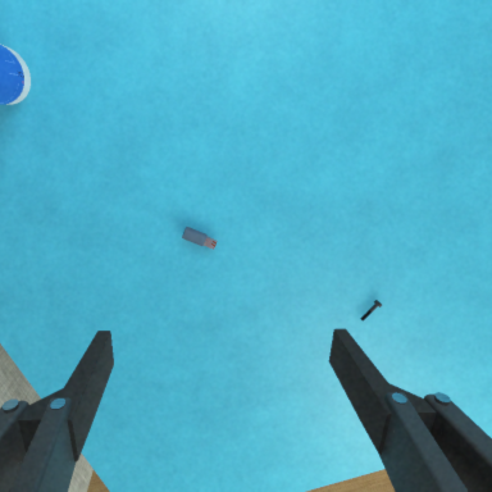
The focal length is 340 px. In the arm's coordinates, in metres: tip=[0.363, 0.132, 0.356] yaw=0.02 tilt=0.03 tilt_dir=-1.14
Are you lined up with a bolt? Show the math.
Bolt: at (370, 310)
Spot straight below the gripper: (207, 197)
Error right in the image ≈ 0.241 m
Error up in the image ≈ -0.166 m
Image right, in the arm's axes = (cos(yaw), sin(yaw)) = (cos(0.02), sin(0.02)) = (1.000, 0.020)
Image up, in the arm's axes = (-sin(yaw), cos(yaw)) = (-0.020, 1.000)
Move = error right * image right + error up * image up = 0.241 * (1.000, 0.020) + (-0.166) * (-0.020, 1.000) = (0.244, -0.161) m
Goal = tip + move = (0.363, 0.132) + (0.244, -0.161) = (0.607, -0.029) m
Length of the move = sqrt(0.244^2 + (-0.161)^2) = 0.292 m
Lined up (within 0.02 m)? 0.292 >= 0.02, so no
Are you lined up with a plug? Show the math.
Plug: at (199, 237)
Spot straight below the gripper: (207, 197)
Error right in the image ≈ -0.011 m
Error up in the image ≈ -0.049 m
Image right, in the arm's axes = (cos(yaw), sin(yaw)) = (cos(0.02), sin(0.02)) = (1.000, 0.020)
Image up, in the arm's axes = (-sin(yaw), cos(yaw)) = (-0.020, 1.000)
Move = error right * image right + error up * image up = -0.011 * (1.000, 0.020) + (-0.049) * (-0.020, 1.000) = (-0.010, -0.049) m
Goal = tip + move = (0.363, 0.132) + (-0.010, -0.049) = (0.353, 0.083) m
Length of the move = sqrt((-0.010)^2 + (-0.049)^2) = 0.050 m
Lined up (within 0.02 m)? 0.050 >= 0.02, so no
